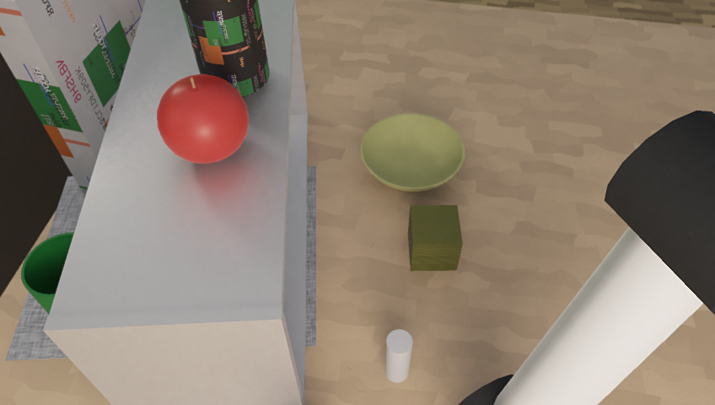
Out of the cylinder at (x=398, y=355) and the bowl at (x=412, y=152), closest to the camera is the cylinder.
The vector from the block at (x=434, y=238) to the cylinder at (x=398, y=355) has a length of 158 mm.
From the viewpoint of this photo, the block at (x=434, y=238) is 697 mm away.
Along the optical axis, point (x=551, y=177) lies beyond point (x=125, y=167) by 274 mm.
Measured from the camera, the closer of point (x=449, y=156) and point (x=272, y=82) is point (x=272, y=82).
